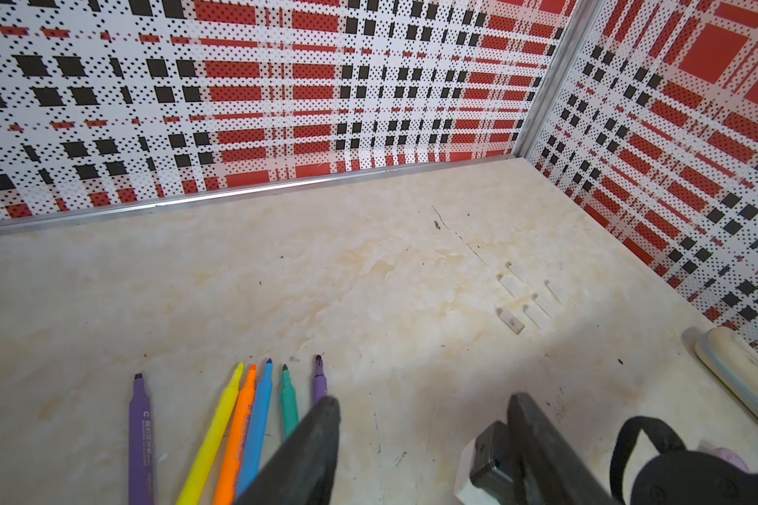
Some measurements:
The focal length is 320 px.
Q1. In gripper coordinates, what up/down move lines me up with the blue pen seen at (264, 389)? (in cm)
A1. down by 19.5

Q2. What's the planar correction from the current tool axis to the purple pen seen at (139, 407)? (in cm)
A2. left by 25.6 / down by 17.9

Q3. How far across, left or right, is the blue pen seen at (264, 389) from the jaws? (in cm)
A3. left by 15.9

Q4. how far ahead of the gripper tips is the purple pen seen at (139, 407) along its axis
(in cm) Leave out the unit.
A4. 13.1

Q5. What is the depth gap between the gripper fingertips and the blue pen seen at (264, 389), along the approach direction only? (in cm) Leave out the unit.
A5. 16.1

